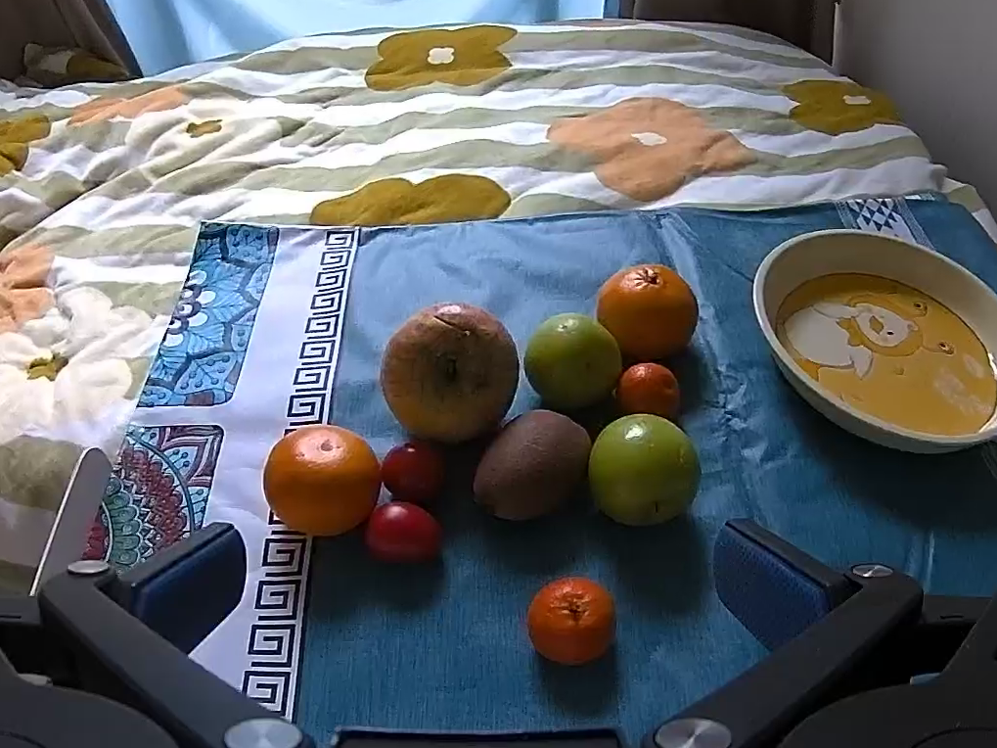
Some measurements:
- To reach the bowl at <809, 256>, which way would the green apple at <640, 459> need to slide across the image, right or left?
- right
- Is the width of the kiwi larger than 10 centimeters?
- nope
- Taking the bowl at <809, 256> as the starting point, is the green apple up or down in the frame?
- down
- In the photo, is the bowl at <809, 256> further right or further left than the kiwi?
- right
